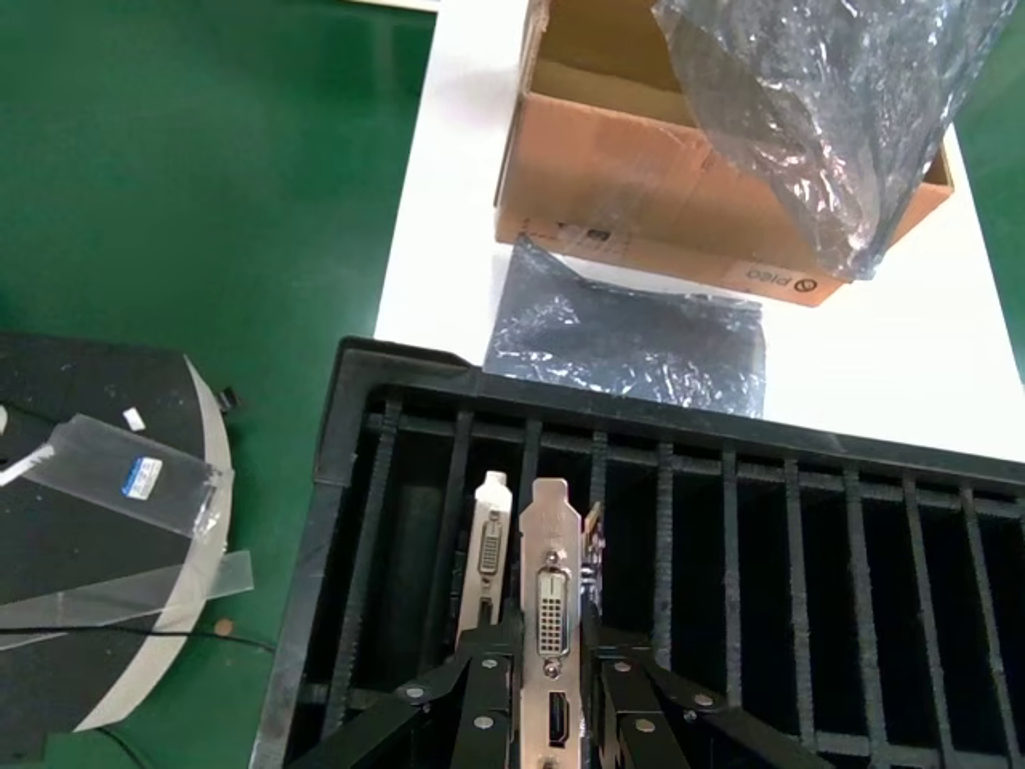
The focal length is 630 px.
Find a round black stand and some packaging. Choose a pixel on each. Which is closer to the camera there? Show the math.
Round black stand: pixel (96, 529), depth ≈ 88.6 cm
Packaging: pixel (833, 114), depth ≈ 30.4 cm
Comparison: 30.4 < 88.6
Closer to the camera: packaging
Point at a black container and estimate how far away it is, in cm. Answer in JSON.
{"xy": [801, 479], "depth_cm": 38.0}
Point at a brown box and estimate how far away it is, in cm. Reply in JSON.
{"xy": [641, 209], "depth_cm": 48.9}
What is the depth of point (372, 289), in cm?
135.1
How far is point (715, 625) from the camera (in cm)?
35.7
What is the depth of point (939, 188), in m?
0.43
